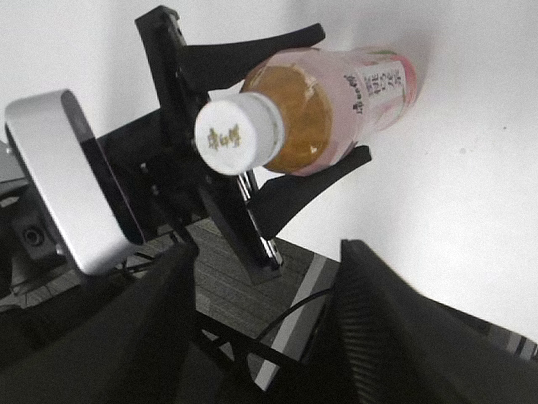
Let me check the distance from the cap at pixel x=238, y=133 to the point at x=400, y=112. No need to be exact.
188 mm
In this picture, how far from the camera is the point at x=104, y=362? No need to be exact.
65 mm
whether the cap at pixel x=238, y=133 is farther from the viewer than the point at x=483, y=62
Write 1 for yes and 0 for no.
0
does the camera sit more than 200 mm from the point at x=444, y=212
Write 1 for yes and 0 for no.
1
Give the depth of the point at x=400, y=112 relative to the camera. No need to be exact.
310 mm
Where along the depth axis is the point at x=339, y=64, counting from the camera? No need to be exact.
209 mm
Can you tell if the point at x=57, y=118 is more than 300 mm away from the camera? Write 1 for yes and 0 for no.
0
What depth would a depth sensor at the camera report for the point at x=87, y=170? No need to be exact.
178 mm
